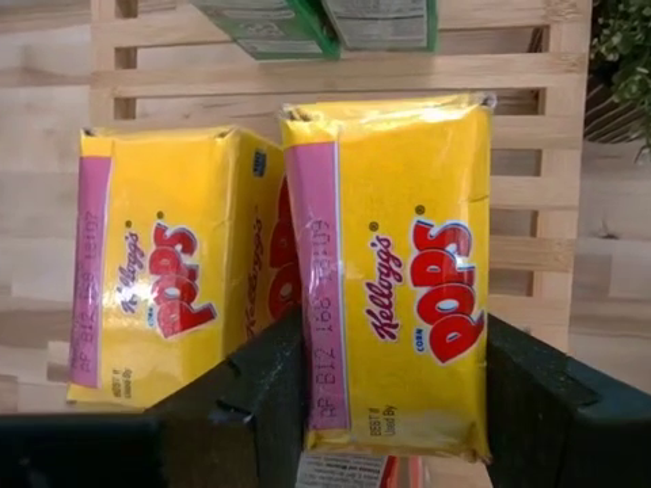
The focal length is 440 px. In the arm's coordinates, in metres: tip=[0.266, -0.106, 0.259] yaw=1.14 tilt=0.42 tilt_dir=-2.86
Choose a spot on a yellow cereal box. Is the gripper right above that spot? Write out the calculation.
Yellow cereal box: at (395, 271)
Where the gripper would land: (389, 318)
Gap right in the image ≈ 0.007 m
Gap up in the image ≈ 0.015 m
Image right, in the arm's axes = (cos(yaw), sin(yaw)) = (cos(1.14), sin(1.14)) = (0.418, 0.909)
Image up, in the arm's axes = (-sin(yaw), cos(yaw)) = (-0.909, 0.418)
Move = gap right · image right + gap up · image up = 0.007 · (0.418, 0.909) + 0.015 · (-0.909, 0.418) = (-0.011, 0.013) m
Goal = tip + move = (0.266, -0.106) + (-0.011, 0.013) = (0.255, -0.093) m
Distance to move = √((-0.011)² + 0.013²) = 0.017 m
Lined up (within 0.02 m)? 0.017 < 0.02, so yes
